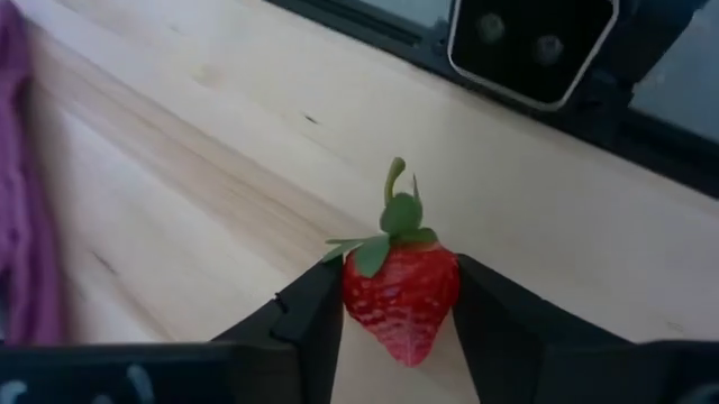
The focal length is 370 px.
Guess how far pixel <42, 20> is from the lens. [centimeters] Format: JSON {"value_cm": 19.6}
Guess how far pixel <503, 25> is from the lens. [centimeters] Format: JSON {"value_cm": 10.9}
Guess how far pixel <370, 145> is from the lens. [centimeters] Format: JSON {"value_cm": 14.2}
